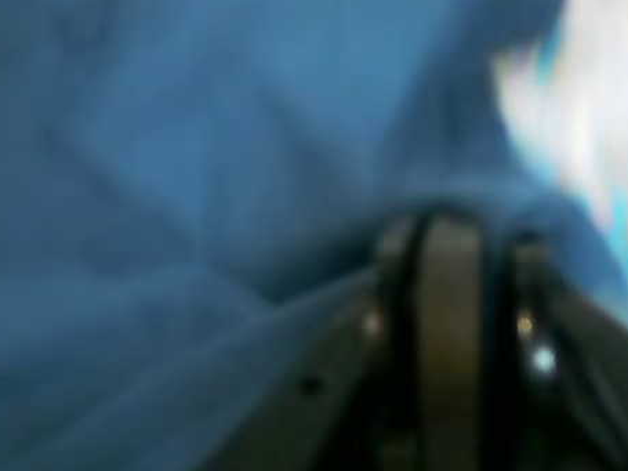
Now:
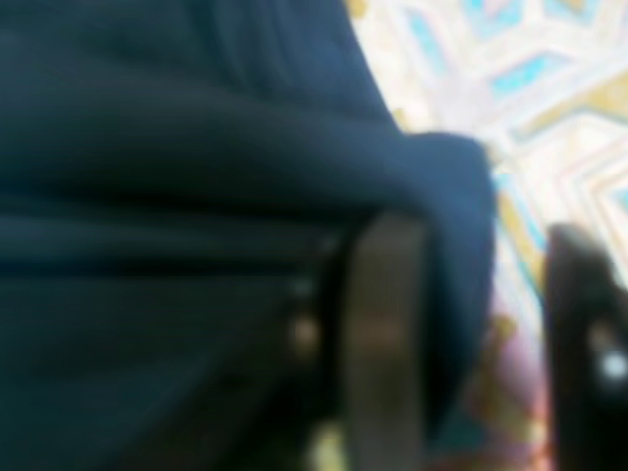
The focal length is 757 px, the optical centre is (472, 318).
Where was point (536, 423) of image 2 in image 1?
out of view
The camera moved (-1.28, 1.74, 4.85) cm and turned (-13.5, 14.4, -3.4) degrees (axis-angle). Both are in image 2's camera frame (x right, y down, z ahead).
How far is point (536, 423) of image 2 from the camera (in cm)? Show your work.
Same point in image 1: out of view, so can't triangulate
Estimated depth ≈ 17.8 cm
